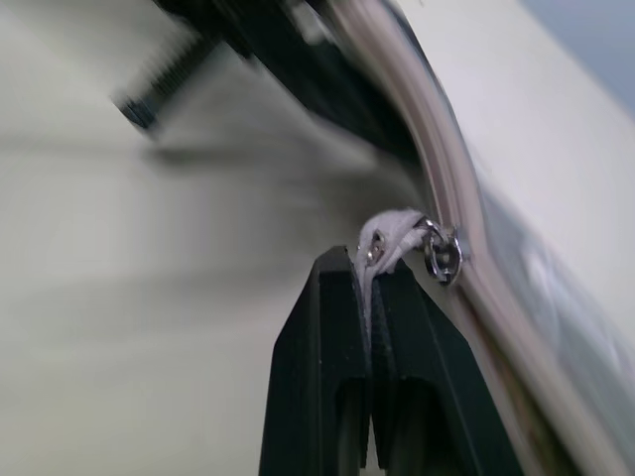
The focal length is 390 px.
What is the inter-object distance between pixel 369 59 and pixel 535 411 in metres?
0.083

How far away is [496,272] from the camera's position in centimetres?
8.1

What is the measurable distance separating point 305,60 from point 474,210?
59mm

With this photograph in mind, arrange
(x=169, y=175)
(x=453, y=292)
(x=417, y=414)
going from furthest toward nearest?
1. (x=169, y=175)
2. (x=453, y=292)
3. (x=417, y=414)

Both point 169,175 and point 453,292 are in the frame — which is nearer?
point 453,292

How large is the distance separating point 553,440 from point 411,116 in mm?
71

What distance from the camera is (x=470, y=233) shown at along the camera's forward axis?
3.28 inches

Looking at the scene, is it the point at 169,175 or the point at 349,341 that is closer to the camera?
the point at 349,341

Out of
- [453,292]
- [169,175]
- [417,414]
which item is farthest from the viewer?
[169,175]

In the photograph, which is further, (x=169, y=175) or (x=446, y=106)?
(x=169, y=175)

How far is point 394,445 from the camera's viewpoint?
64 millimetres

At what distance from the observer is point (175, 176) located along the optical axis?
13.6cm

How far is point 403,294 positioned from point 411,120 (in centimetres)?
4.2

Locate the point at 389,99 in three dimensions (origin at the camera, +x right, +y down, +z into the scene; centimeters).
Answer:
(1.8, -3.3, 9.2)

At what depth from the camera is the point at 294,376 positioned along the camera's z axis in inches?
2.37

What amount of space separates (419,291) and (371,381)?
21 mm

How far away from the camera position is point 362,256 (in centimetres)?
8.4

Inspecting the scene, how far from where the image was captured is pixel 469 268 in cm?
8.1

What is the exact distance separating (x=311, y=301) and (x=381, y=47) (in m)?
0.062

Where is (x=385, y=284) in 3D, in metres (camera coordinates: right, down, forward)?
(0.014, 0.009, 0.074)

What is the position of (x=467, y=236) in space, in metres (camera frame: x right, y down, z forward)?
(0.033, 0.000, 0.083)

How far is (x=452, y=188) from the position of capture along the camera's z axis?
0.283 feet

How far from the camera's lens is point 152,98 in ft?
0.406
